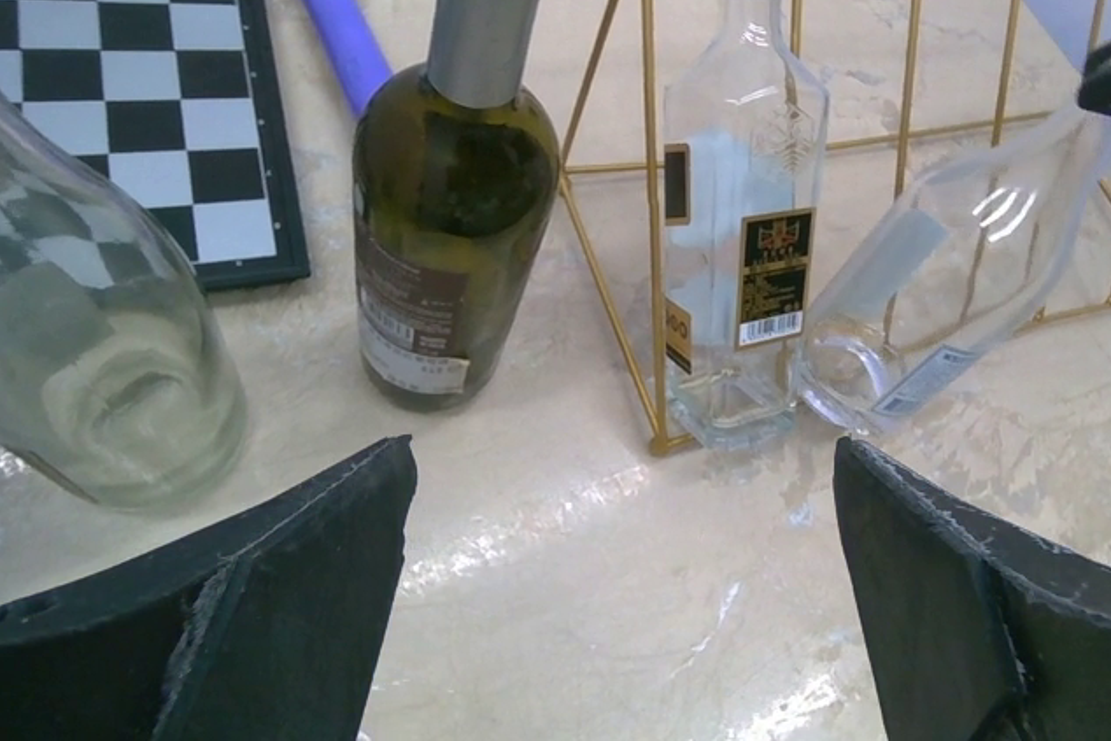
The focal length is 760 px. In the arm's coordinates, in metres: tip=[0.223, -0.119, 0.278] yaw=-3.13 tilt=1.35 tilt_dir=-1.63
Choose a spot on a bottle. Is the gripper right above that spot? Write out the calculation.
Bottle: at (458, 141)
Where the gripper would land: (477, 620)
Offset right in the image ≈ -0.042 m
Offset up in the image ≈ 0.117 m
Image right, in the arm's axes = (cos(yaw), sin(yaw)) = (cos(-3.13), sin(-3.13)) = (-1.000, -0.012)
Image up, in the arm's axes = (-sin(yaw), cos(yaw)) = (0.012, -1.000)
Move = offset right × image right + offset up × image up = -0.042 × (-1.000, -0.012) + 0.117 × (0.012, -1.000) = (0.043, -0.116) m
New position = tip + move = (0.223, -0.119) + (0.043, -0.116) = (0.266, -0.235) m
Length of the move = √(0.043² + (-0.116)²) = 0.124 m
Lined up (within 0.02 m)? 0.124 ≥ 0.02, so no
